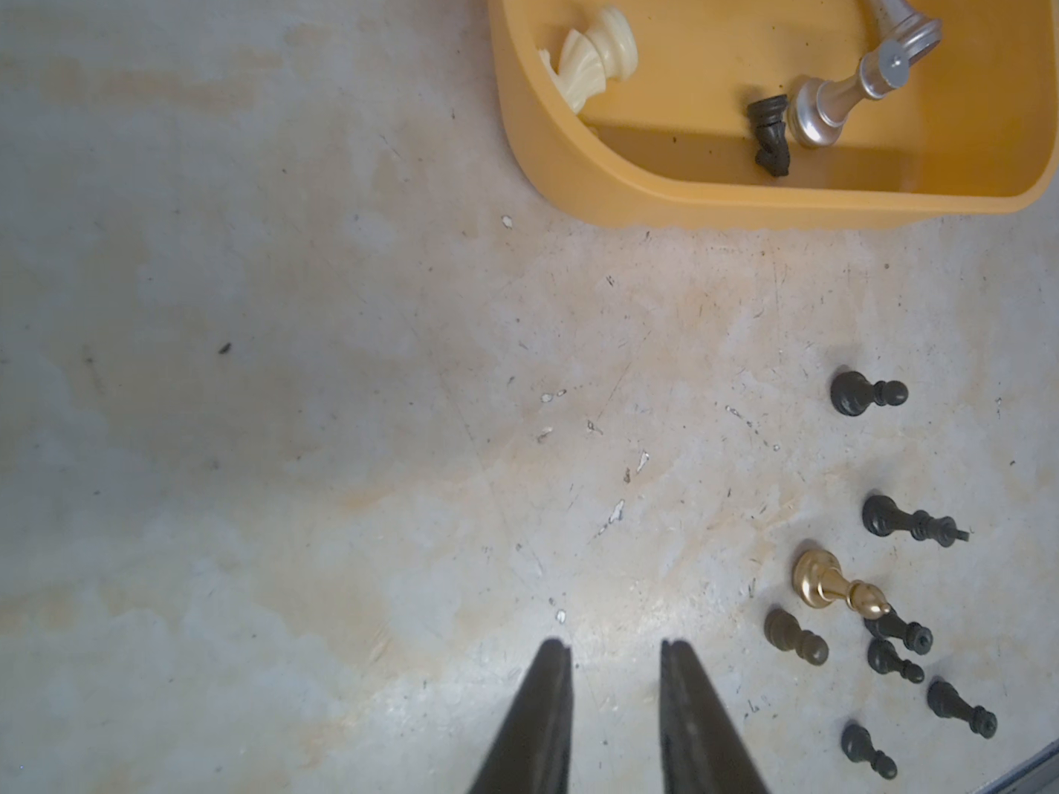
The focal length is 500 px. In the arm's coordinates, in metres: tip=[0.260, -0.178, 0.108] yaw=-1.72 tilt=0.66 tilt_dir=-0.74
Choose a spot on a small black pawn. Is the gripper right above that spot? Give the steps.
Small black pawn: pixel (854, 393)
Spot straight below the gripper: (492, 533)
Gap right in the picture ≈ 0.169 m
Gap up in the picture ≈ 0.049 m
Picture right, in the arm's axes = (cos(yaw), sin(yaw)) = (cos(-1.72), sin(-1.72)) = (-0.149, -0.989)
Picture up, in the arm's axes = (-sin(yaw), cos(yaw)) = (0.989, -0.149)
Move = gap right * picture right + gap up * picture up = 0.169 * (-0.149, -0.989) + 0.049 * (0.989, -0.149) = (0.023, -0.174) m
Target = tip + move = (0.260, -0.178) + (0.023, -0.174) = (0.283, -0.352) m
Length of the move = sqrt(0.023^2 + (-0.174)^2) = 0.176 m
Lined up (within 0.02 m)? 0.176 >= 0.02, so no
